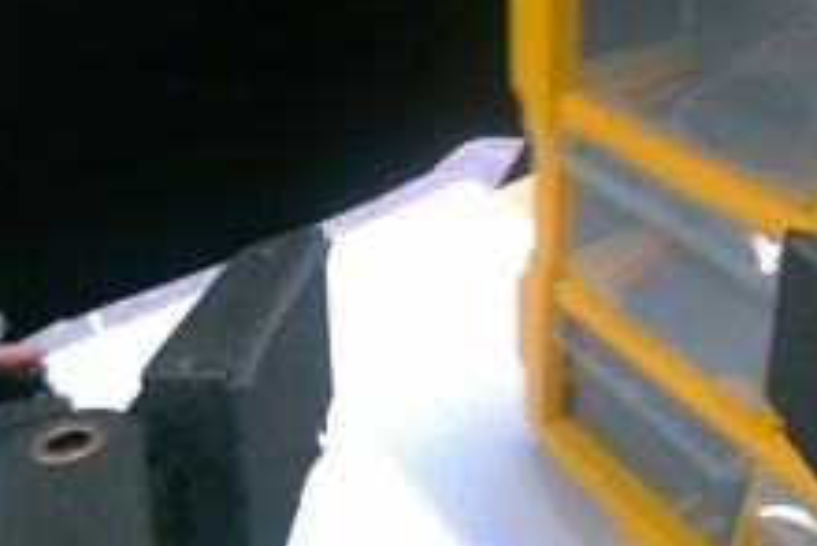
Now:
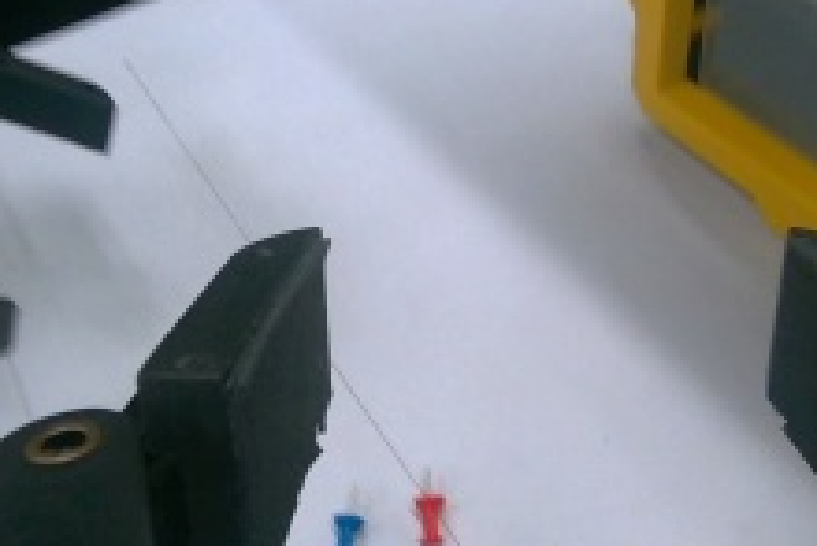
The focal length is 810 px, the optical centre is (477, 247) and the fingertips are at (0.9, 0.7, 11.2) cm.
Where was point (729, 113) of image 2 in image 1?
[592, 445]
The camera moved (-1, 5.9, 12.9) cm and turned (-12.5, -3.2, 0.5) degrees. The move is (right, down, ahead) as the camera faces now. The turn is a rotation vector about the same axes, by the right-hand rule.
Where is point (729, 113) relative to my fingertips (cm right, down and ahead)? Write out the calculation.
In image 1: (592, 445)
Lens distortion: small
Corrected for the turn = (592, 445) rotated by (12.5, 3.2, -0.5) degrees = (636, 264)
Parallax in y = 264 - 113 = 151 px
Pixels from centre = 264 - 247 = 17 px
Depth = (focal length * move down - pixels from centre * move ahead) / parallax = (810 * 5.9 - 17 * 12.9) / 151 = (4779 - 219.3) / 151 = 4559.7 / 151 = 30.2 cm
Right of the camera = (x - centre x) * depth / focal length = (729 - 477) * 30.2 / 810 = 9.4 cm
Down from the camera = (y - centre y) * depth / focal length = (113 - 247) * 30.2 / 810 = -5.0 cm
From the fingertips = (right, down, depth) - fingertips = (9.4, -5.0, 30.2) - (0.9, 0.7, 11.2) = (8.5, -5.7, 19.0) cm
Would the fingertips close on that exact spot? no
